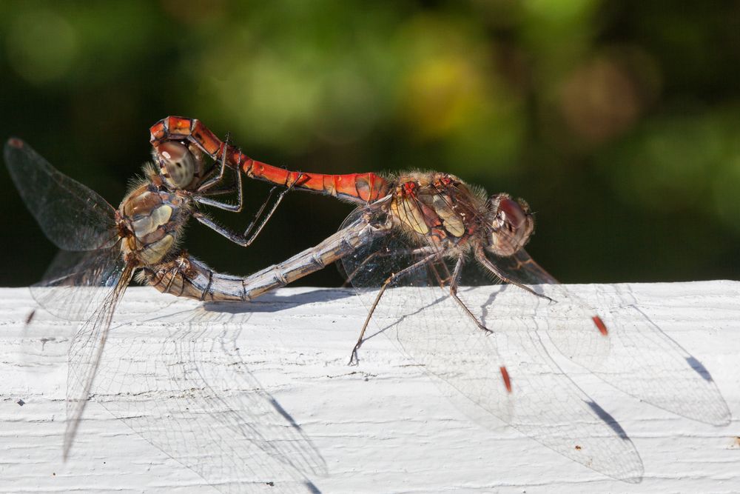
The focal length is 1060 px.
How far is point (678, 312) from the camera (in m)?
0.089
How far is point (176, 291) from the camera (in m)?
0.101
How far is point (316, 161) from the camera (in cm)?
15.7
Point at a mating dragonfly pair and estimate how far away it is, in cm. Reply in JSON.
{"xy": [382, 272], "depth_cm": 11.0}
